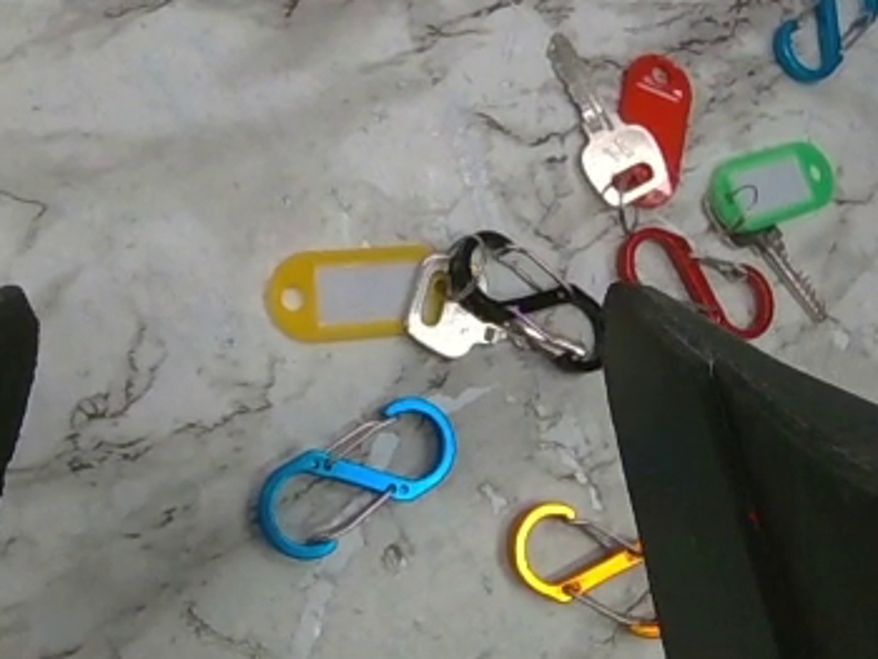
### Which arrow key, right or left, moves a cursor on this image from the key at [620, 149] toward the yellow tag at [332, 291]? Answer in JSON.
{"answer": "left"}

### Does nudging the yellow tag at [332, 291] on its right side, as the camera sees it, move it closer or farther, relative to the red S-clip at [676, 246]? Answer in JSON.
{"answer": "farther"}

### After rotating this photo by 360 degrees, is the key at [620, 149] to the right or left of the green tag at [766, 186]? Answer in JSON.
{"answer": "left"}

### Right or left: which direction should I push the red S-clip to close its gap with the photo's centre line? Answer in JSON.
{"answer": "left"}

